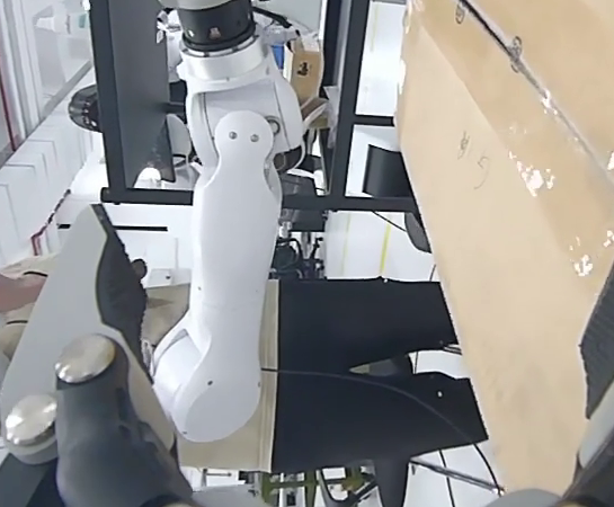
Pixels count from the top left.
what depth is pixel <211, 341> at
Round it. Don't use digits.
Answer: fifty-eight centimetres
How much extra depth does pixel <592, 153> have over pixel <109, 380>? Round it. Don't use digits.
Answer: five centimetres
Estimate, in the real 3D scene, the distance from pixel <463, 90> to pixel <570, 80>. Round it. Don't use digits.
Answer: eight centimetres
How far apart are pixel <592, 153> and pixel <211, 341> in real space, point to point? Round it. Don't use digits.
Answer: forty-nine centimetres
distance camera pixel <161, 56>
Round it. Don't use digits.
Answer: ninety-six centimetres
